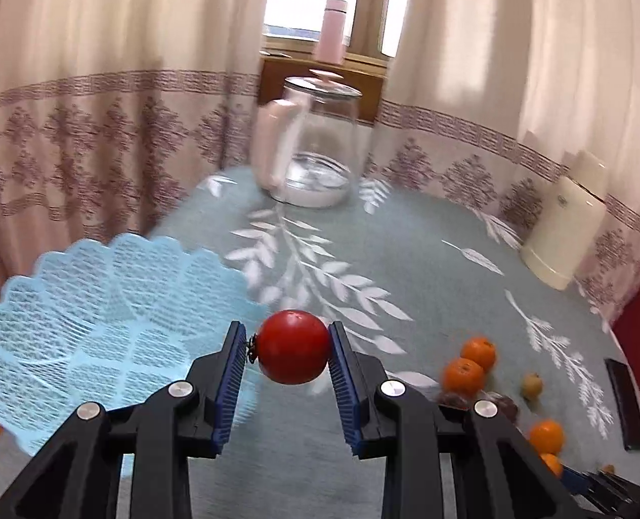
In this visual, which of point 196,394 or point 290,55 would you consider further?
point 290,55

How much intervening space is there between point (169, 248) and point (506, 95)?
0.69m

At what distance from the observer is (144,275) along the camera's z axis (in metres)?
0.25

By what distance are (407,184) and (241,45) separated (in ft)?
1.56

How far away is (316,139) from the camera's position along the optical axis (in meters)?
0.46

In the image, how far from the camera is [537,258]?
0.47 metres

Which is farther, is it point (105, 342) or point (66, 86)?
point (66, 86)

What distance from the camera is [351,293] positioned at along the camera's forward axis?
340 millimetres

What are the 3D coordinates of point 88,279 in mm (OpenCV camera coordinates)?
(-206, 19, 223)

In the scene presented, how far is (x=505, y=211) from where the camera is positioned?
0.69 m

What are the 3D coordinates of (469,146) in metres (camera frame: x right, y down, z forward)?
(0.340, -0.246, 0.609)

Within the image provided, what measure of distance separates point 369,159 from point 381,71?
0.726 ft

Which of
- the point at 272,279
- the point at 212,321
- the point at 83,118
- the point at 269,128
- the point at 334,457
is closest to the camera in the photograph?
the point at 334,457

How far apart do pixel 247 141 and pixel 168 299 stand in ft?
1.68

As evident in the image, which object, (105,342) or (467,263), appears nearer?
(105,342)

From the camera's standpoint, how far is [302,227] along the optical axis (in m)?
0.42

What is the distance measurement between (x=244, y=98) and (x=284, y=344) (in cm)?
63.5

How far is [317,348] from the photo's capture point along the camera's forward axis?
11.0 centimetres

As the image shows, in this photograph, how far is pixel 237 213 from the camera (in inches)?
16.33

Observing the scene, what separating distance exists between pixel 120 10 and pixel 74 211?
0.64m

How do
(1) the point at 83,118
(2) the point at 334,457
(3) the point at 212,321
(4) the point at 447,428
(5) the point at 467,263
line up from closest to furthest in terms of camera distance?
(4) the point at 447,428 < (2) the point at 334,457 < (3) the point at 212,321 < (5) the point at 467,263 < (1) the point at 83,118

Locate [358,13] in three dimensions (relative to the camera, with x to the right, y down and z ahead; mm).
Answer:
(119, -619, 607)

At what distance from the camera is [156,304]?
0.25 m
